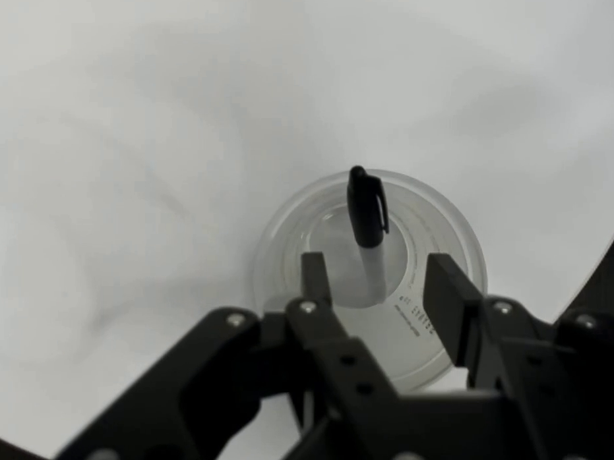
Estimate how far from the lens point (x=246, y=434) is. Use centimeters. Tell me briefly.
=> Roughly 31.5 cm.
Point (x=514, y=339) is how far from point (x=601, y=215) (centimeters)? Tell me briefly.
=> Just about 23.9 cm.
I want to know how far point (x=14, y=115) is from the camera. Use centimeters. Tell me briefly.
=> Roughly 30.5 cm from the viewpoint.
